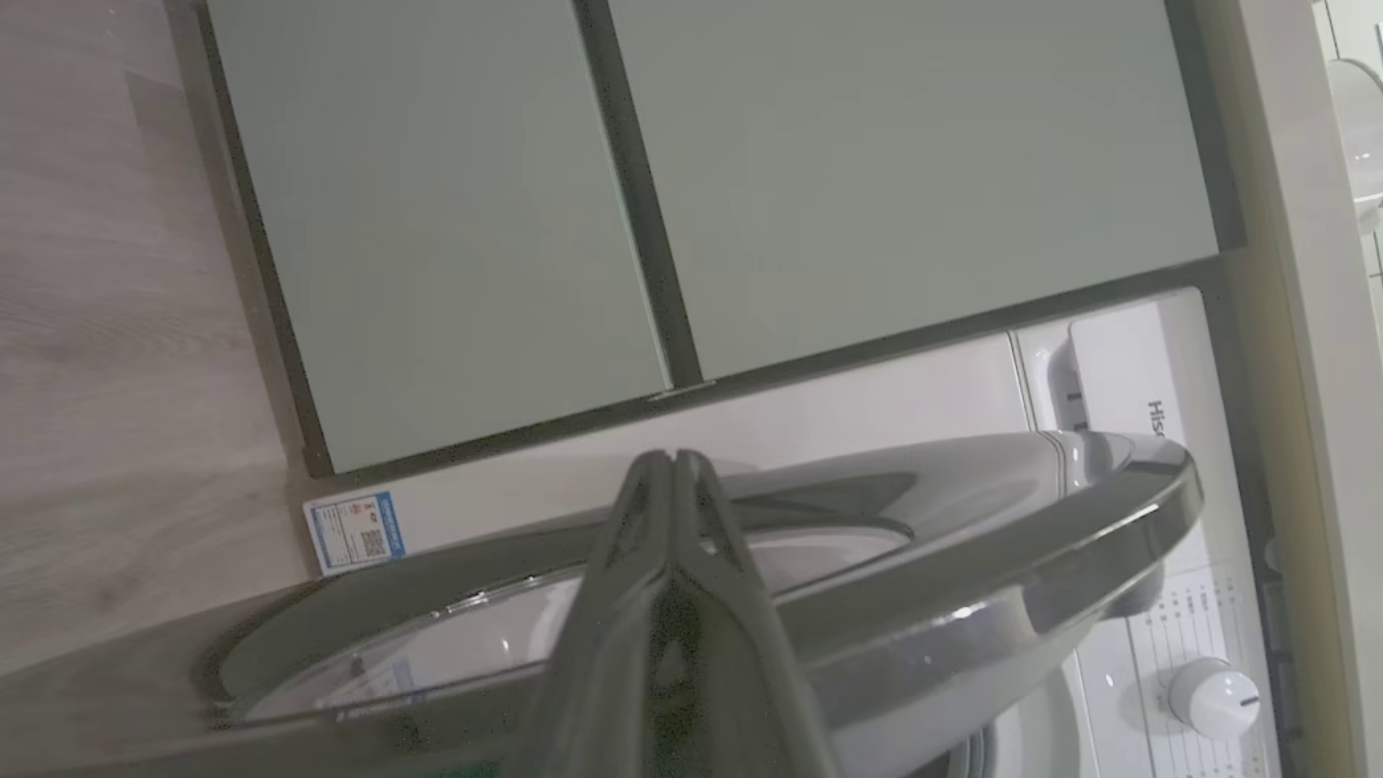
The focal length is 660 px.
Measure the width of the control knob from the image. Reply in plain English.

Probably around 7.0 centimetres.

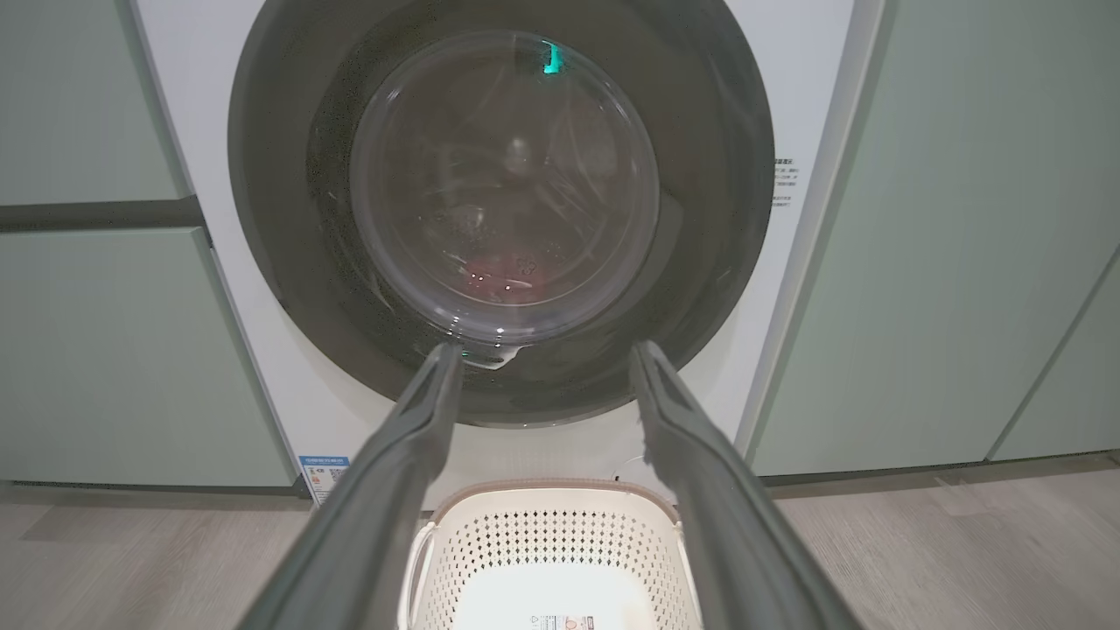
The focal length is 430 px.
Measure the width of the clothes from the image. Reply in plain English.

Probably around 5.8 centimetres.

